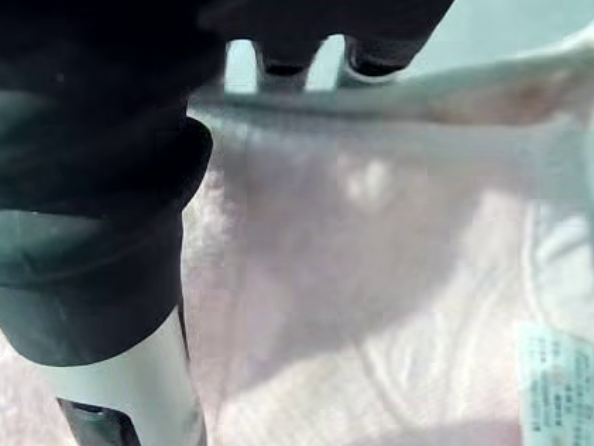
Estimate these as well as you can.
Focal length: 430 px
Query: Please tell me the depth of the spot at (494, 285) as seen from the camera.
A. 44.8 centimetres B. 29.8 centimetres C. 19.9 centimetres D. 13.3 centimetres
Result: C
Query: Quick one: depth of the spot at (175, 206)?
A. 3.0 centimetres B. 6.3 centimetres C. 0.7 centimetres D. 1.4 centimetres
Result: B
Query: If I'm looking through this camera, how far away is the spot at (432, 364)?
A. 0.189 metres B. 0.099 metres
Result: A
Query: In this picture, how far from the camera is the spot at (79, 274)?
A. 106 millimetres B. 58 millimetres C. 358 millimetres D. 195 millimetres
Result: B
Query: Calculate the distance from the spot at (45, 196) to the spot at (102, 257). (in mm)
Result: 11 millimetres.
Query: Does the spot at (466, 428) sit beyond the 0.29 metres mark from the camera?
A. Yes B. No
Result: B
